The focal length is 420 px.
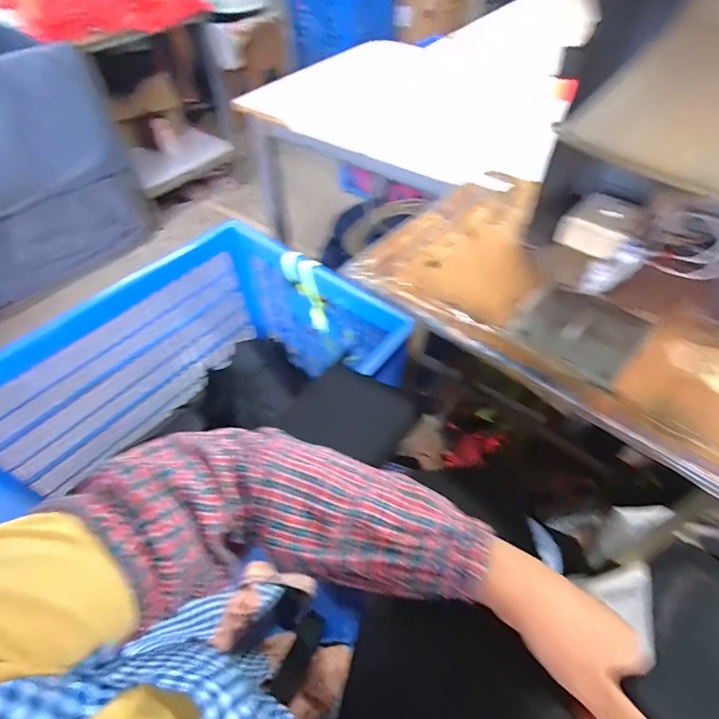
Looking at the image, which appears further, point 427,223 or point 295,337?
point 295,337

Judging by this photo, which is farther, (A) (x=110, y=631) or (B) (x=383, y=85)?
(B) (x=383, y=85)

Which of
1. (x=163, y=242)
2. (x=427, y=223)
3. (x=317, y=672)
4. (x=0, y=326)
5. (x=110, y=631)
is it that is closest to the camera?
(x=110, y=631)

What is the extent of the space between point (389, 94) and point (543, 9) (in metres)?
0.53

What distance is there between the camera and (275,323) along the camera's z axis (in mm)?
1387

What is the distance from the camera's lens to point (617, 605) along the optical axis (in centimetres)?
59.5

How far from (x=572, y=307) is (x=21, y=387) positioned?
1.07 m

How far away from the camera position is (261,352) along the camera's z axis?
1.37 metres

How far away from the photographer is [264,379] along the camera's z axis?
1225 millimetres

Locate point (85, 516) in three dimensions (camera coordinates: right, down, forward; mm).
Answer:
(-151, 86, 234)

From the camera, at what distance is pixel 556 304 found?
0.54 m

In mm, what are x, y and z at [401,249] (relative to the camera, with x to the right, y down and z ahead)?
(61, -158, 611)

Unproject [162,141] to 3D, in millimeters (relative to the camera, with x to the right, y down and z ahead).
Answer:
(-1071, -1186, 2311)

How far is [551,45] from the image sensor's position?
1.34 m

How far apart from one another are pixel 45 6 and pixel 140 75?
0.44m

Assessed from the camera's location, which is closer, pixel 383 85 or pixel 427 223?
pixel 427 223

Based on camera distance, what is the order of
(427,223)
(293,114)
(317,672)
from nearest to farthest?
(317,672) → (427,223) → (293,114)

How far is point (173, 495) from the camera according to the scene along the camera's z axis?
0.26 meters

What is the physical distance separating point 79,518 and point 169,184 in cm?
198.6

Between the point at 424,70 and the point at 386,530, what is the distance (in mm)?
1476

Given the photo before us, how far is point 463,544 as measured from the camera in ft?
0.91

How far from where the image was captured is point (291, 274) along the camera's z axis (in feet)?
3.40

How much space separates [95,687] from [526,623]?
0.778ft
